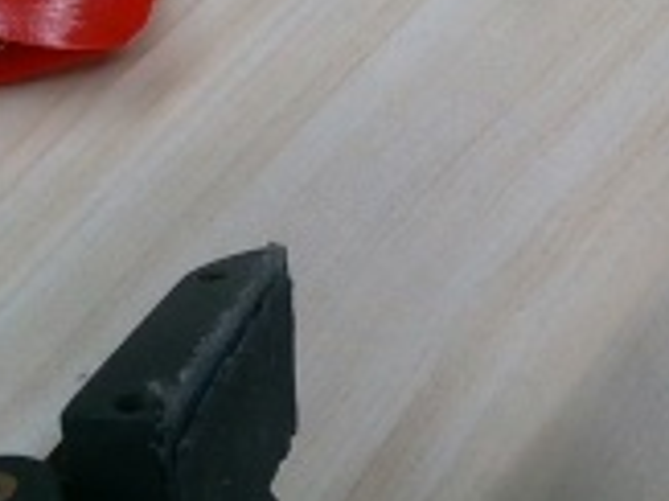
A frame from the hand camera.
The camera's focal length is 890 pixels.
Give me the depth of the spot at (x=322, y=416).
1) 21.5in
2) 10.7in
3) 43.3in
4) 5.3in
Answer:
4) 5.3in
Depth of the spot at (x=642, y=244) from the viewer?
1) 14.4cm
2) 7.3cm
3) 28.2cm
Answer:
1) 14.4cm
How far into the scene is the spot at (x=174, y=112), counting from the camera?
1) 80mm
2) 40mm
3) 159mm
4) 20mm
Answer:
3) 159mm
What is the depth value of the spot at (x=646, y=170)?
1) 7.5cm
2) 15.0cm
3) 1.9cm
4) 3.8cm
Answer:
2) 15.0cm
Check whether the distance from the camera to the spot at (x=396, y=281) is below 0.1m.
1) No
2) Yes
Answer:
1) No
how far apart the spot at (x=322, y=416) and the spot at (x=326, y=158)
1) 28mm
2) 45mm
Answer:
2) 45mm
